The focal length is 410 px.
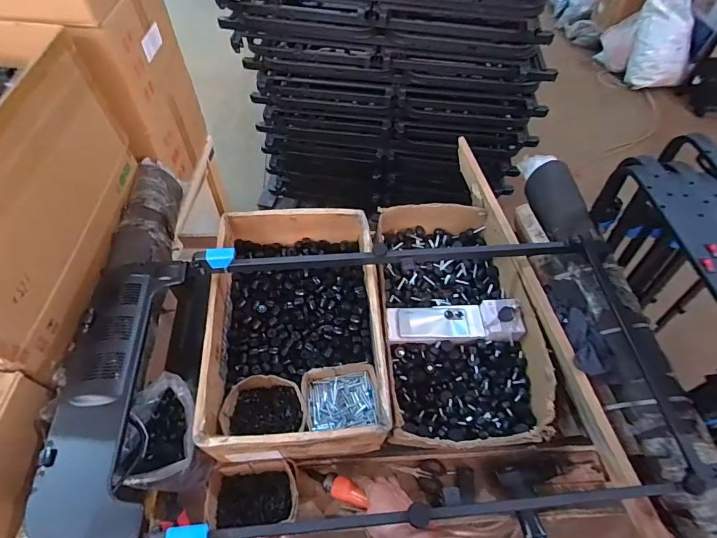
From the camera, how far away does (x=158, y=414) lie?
0.77 m

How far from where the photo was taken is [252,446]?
71.4cm

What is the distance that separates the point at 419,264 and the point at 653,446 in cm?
60.7

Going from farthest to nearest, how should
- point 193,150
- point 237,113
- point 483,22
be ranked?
point 237,113 → point 483,22 → point 193,150

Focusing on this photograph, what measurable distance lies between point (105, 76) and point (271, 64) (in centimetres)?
73.7

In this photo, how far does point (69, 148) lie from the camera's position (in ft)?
2.58

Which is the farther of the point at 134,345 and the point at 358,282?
the point at 358,282

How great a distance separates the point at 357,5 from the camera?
1.27 m

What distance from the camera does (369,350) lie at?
36.21 inches

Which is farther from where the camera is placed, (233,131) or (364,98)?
(233,131)

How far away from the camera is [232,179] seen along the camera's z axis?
218.7 centimetres

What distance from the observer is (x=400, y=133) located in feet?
5.15

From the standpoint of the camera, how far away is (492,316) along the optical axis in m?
0.92

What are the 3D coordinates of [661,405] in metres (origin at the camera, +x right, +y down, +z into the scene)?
(0.525, 0.237, 0.706)

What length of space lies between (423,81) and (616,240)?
0.88 meters

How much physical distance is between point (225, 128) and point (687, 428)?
2536 mm

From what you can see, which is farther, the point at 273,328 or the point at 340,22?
the point at 340,22

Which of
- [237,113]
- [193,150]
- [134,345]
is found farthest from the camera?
[237,113]

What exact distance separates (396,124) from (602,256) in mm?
929

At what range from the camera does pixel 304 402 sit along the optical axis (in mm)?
841

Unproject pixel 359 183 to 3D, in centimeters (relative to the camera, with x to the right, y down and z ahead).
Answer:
(0.3, -39.1, 186.2)

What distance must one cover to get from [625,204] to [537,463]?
67.7 centimetres

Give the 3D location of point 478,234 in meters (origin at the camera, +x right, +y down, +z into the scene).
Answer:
(0.332, -0.097, 1.128)
